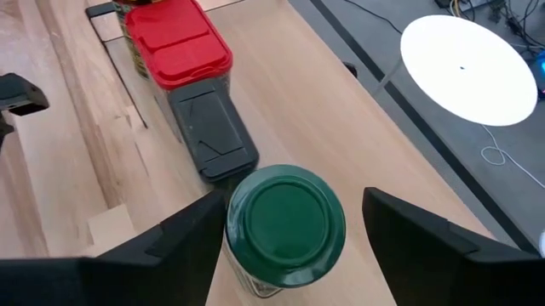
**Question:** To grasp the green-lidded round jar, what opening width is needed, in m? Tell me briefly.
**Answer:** 0.044m or so.

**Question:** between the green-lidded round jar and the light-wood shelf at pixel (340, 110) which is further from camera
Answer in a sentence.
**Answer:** The light-wood shelf is deeper.

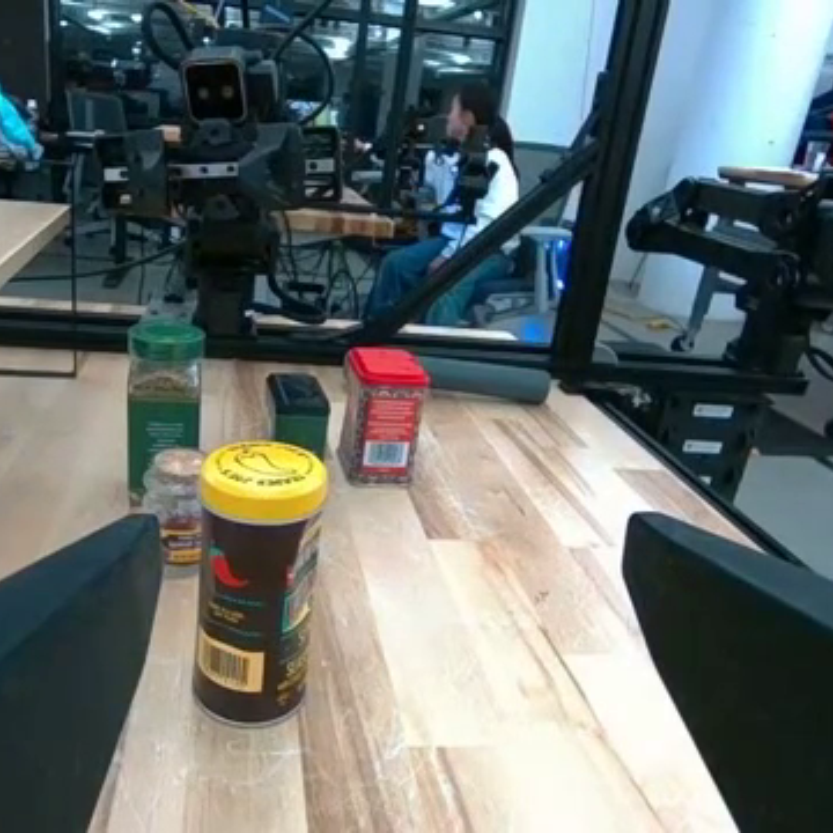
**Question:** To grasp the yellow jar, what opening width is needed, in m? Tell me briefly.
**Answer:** 0.042m or so.

